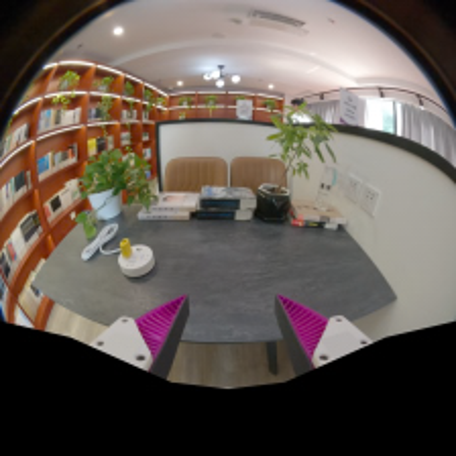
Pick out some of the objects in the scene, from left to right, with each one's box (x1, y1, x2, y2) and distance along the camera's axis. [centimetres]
- green potted plant: [79, 147, 157, 220], 53.4 cm
- white power strip: [81, 224, 120, 261], 52.3 cm
- white plant pot: [88, 189, 122, 220], 59.2 cm
- book: [88, 138, 98, 157], 158.4 cm
- white round device: [118, 244, 155, 277], 40.8 cm
- book: [138, 208, 191, 220], 63.7 cm
- book: [151, 191, 200, 212], 68.6 cm
- brown wooden chair: [163, 157, 228, 191], 109.1 cm
- book: [195, 208, 252, 220], 64.9 cm
- book: [200, 185, 256, 210], 63.5 cm
- green potted plant: [206, 96, 218, 116], 391.6 cm
- brown wooden chair: [230, 157, 287, 193], 118.7 cm
- black plant pot: [254, 183, 291, 222], 63.4 cm
- green potted plant: [254, 102, 336, 222], 57.4 cm
- white wall socket: [344, 173, 362, 204], 56.5 cm
- white wall socket: [358, 183, 381, 216], 47.4 cm

